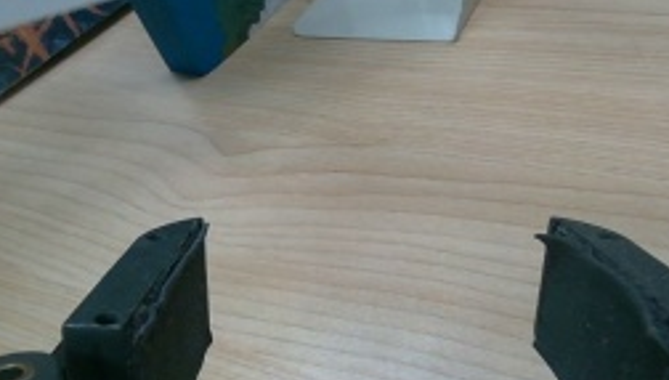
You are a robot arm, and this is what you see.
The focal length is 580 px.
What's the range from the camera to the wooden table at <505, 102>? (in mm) Roughly 206 millimetres.
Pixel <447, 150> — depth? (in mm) The depth is 198 millimetres.
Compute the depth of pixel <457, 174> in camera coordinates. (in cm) I'd estimate 19.0 centimetres.
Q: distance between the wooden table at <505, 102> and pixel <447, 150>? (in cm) Around 2.9 centimetres.
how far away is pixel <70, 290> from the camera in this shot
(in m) Looks like 0.204 metres.
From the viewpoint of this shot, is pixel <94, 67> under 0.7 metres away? yep
